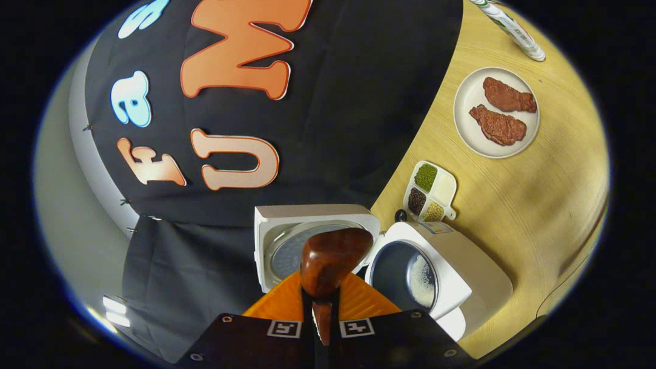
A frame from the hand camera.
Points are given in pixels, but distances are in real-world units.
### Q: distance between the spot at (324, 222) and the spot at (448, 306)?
9.1 in

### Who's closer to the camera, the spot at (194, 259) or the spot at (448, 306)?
the spot at (448, 306)

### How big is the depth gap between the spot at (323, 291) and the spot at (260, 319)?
1.2 in

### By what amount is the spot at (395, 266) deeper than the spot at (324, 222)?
3.2 in

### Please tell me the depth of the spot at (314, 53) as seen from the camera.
13.7 in

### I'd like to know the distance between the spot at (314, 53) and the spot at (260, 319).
19.4 in

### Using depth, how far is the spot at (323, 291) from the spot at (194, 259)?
36.9 in

